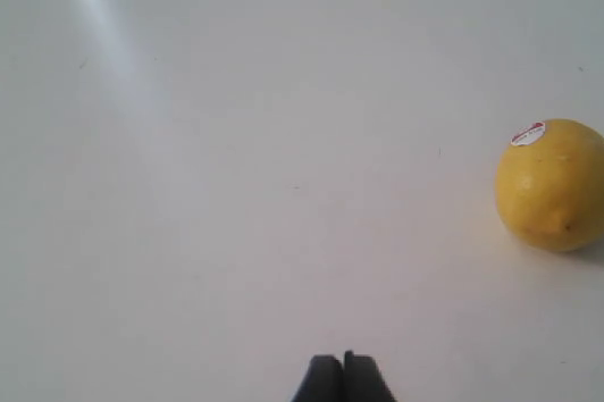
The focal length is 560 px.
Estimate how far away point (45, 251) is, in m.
0.305
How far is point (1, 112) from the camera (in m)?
0.403
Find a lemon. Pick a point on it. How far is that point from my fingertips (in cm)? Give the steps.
Where the fingertips would meet: pixel (341, 396), depth ~ 12.0 cm
Lemon: pixel (560, 185), depth ~ 23.5 cm
Forward = object depth - fingertip depth = 23.5 - 12.0 = 11.5 cm
Right of the fingertips ~ 9.3 cm
Down from the fingertips ~ -5.8 cm
Straight-line distance = sqrt(forward**2 + right**2 + down**2) = sqrt(11.5**2 + 9.3**2 + (-5.8)**2) = 15.9 cm
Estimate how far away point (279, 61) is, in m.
0.412
